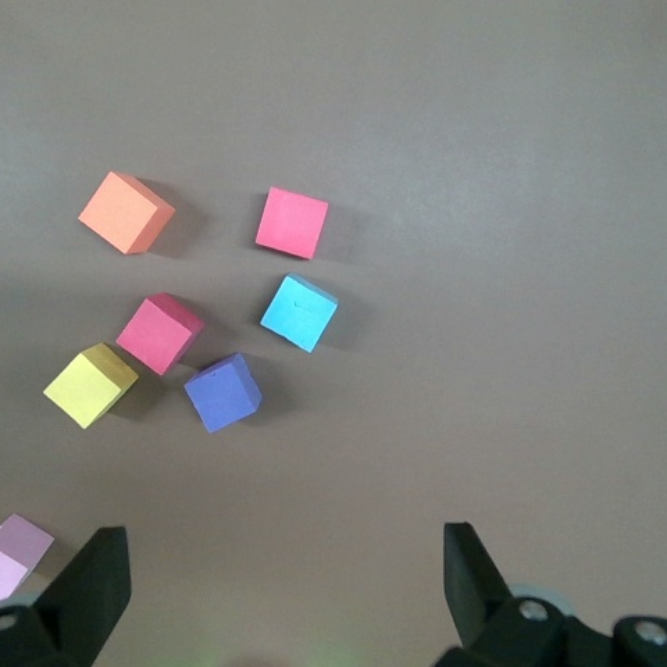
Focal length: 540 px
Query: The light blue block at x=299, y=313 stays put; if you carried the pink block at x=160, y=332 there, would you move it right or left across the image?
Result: right
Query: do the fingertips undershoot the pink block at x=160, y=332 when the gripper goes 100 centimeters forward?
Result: no
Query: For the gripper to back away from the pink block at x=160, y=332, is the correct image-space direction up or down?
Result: down
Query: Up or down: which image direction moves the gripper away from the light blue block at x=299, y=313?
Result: down
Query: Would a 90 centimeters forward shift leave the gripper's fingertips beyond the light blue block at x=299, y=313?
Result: yes
